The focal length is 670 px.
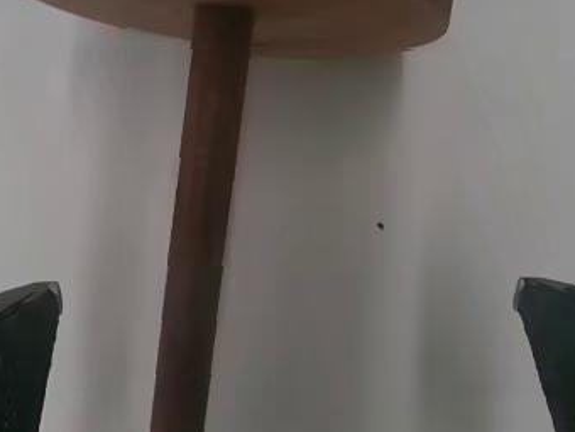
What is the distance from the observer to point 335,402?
167 mm

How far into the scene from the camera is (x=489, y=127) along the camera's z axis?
16.7 cm

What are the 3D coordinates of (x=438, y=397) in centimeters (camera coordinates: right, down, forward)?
(3.7, 4.4, 16.4)

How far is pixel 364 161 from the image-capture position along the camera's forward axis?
0.171 m

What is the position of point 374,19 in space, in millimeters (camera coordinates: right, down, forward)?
(16, -36, 127)

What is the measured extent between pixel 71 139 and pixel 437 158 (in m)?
0.098

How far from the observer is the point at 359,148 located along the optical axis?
17.1 cm

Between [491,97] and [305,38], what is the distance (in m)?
0.051

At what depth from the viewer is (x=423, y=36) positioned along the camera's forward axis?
0.452ft

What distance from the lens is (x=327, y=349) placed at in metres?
0.169

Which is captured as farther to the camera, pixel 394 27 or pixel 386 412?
pixel 386 412

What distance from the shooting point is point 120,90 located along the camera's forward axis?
18.1 centimetres

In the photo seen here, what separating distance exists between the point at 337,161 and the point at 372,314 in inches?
1.55

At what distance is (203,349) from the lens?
0.424 ft

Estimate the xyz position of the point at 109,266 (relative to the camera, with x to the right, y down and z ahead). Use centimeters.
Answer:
(-4.9, 1.4, 17.8)

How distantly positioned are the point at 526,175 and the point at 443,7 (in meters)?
0.059

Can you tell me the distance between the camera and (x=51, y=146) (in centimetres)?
18.5

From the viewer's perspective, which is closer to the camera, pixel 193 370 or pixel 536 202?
pixel 193 370

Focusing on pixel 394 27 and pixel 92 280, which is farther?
pixel 92 280

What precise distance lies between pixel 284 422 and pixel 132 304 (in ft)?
0.166

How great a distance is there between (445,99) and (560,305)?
8.6 centimetres
